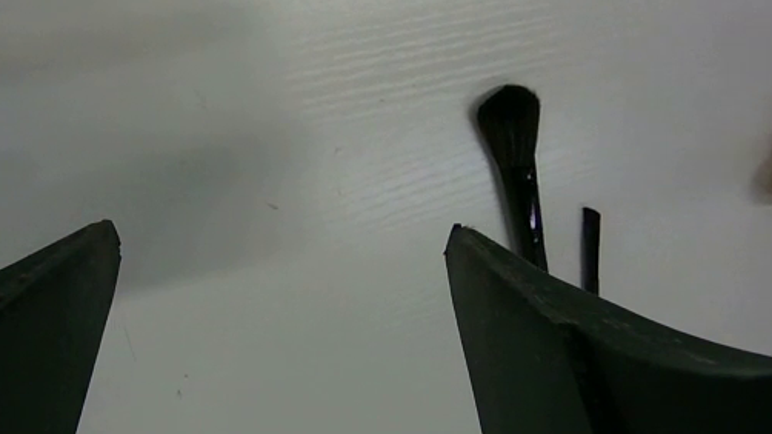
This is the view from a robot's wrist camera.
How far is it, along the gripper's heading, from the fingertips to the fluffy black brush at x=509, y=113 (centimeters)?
8.3 cm.
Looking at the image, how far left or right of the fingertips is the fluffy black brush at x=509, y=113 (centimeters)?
Right: 8.6 cm.
